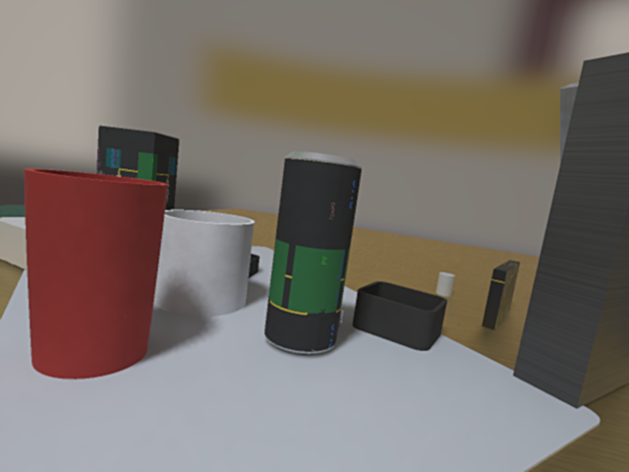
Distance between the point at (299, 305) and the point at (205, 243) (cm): 9.4
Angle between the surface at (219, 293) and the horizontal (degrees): 90
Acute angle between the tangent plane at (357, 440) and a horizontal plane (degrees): 0
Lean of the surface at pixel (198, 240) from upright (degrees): 0
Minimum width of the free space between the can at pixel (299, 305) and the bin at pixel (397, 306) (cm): 3.3
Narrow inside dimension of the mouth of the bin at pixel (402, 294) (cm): 5.2
